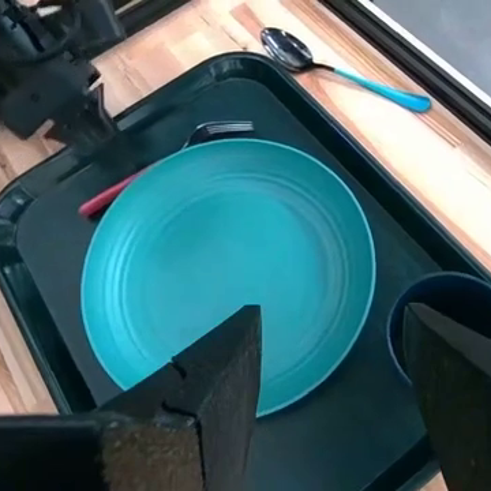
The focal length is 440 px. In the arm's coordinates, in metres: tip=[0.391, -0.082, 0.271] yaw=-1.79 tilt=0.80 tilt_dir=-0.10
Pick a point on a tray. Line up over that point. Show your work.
Tray: at (344, 442)
Spot straight below the gripper: (349, 410)
Offset right in the picture ≈ -0.005 m
Offset up in the picture ≈ -0.024 m
Picture right, in the arm's axes = (cos(yaw), sin(yaw)) = (cos(-1.79), sin(-1.79)) = (-0.217, -0.976)
Picture up, in the arm's axes = (-sin(yaw), cos(yaw)) = (0.976, -0.217)
Move = offset right × picture right + offset up × picture up = -0.005 × (-0.217, -0.976) + (-0.024) × (0.976, -0.217) = (-0.022, 0.010) m
New position = tip + move = (0.391, -0.082) + (-0.022, 0.010) = (0.369, -0.072) m
Distance to move = √((-0.022)² + 0.010²) = 0.024 m
Already lined up (within 0.02 m)? 0.024 ≥ 0.02, so no
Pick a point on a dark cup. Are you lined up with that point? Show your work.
Dark cup: at (456, 293)
Spot straight below the gripper: (349, 410)
Offset right in the picture ≈ 0.079 m
Offset up in the picture ≈ 0.071 m
Picture right, in the arm's axes = (cos(yaw), sin(yaw)) = (cos(-1.79), sin(-1.79)) = (-0.217, -0.976)
Picture up, in the arm's axes = (-sin(yaw), cos(yaw)) = (0.976, -0.217)
Move = offset right × picture right + offset up × picture up = 0.079 × (-0.217, -0.976) + 0.071 × (0.976, -0.217) = (0.052, -0.093) m
New position = tip + move = (0.391, -0.082) + (0.052, -0.093) = (0.443, -0.175) m
Distance to move = √(0.052² + (-0.093)²) = 0.107 m
Lined up (within 0.02 m)? 0.107 ≥ 0.02, so no
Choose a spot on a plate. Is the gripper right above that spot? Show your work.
Plate: at (235, 227)
Spot straight below the gripper: (349, 410)
Offset right in the picture ≈ -0.099 m
Offset up in the picture ≈ 0.165 m
Picture right, in the arm's axes = (cos(yaw), sin(yaw)) = (cos(-1.79), sin(-1.79)) = (-0.217, -0.976)
Picture up, in the arm's axes = (-sin(yaw), cos(yaw)) = (0.976, -0.217)
Move = offset right × picture right + offset up × picture up = -0.099 × (-0.217, -0.976) + 0.165 × (0.976, -0.217) = (0.183, 0.061) m
New position = tip + move = (0.391, -0.082) + (0.183, 0.061) = (0.574, -0.021) m
Distance to move = √(0.183² + 0.061²) = 0.193 m
Lined up (within 0.02 m)? 0.193 ≥ 0.02, so no
